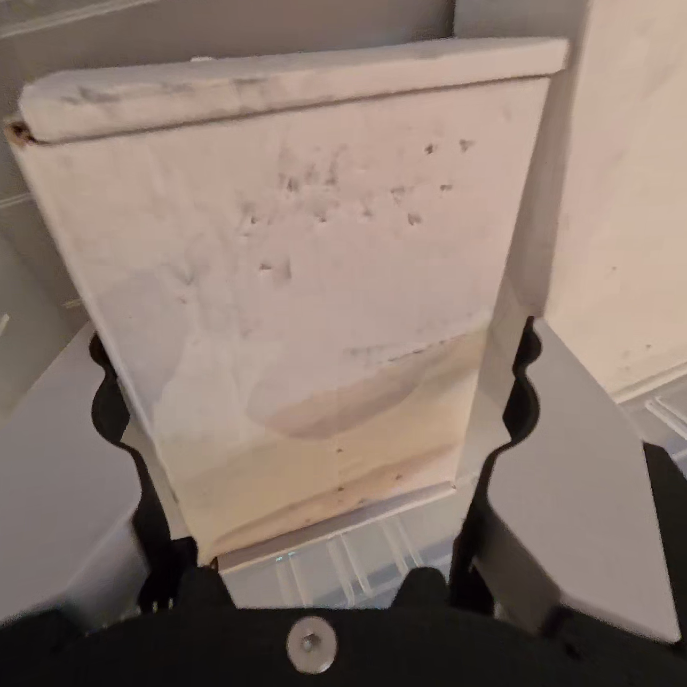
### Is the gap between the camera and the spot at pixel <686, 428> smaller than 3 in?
no

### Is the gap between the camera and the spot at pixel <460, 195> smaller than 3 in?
no

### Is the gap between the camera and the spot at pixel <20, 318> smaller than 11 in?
yes

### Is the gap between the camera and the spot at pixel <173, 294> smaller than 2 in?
no

